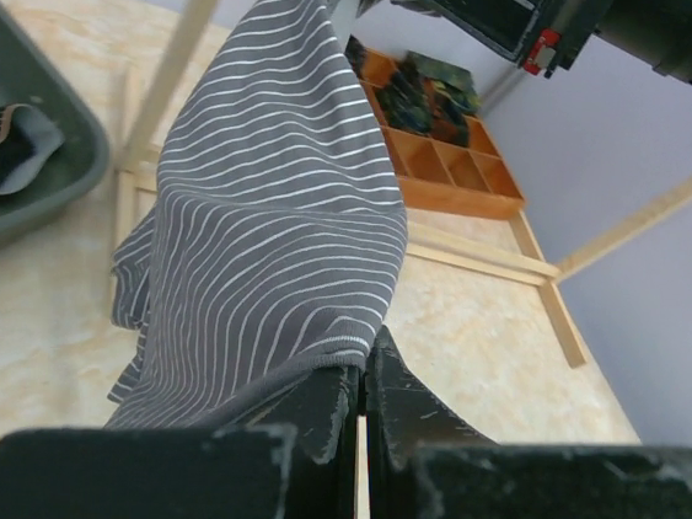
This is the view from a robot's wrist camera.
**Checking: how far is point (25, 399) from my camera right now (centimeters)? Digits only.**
33.5

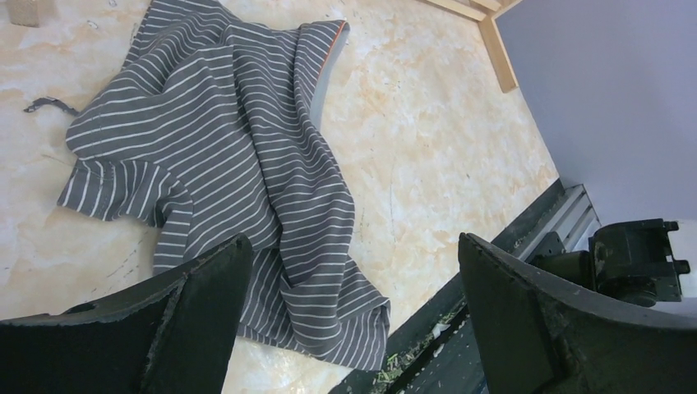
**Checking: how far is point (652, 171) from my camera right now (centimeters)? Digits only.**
61.2

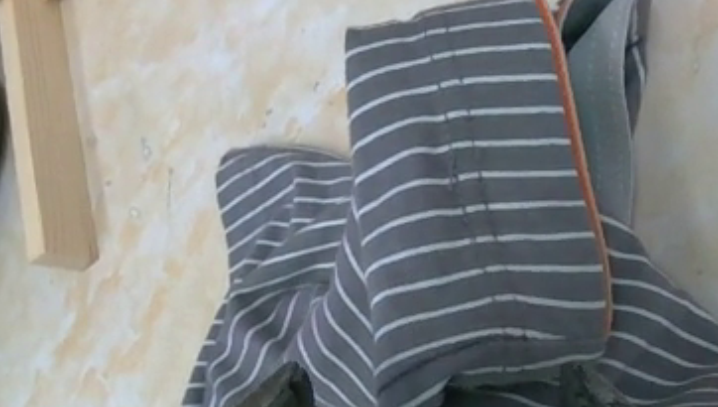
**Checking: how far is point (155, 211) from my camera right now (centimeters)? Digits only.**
33.6

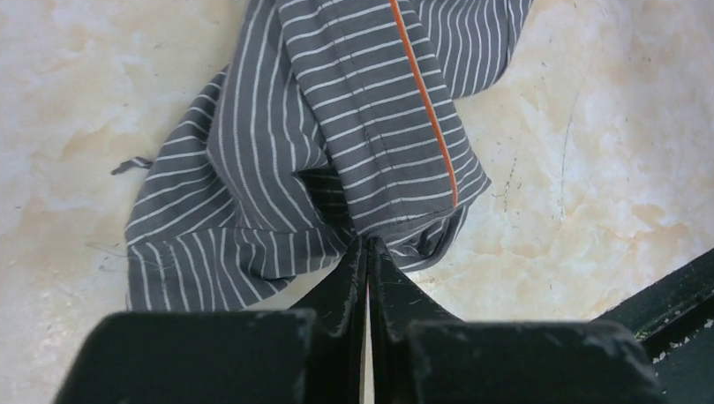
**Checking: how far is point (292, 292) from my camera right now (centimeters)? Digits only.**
17.8

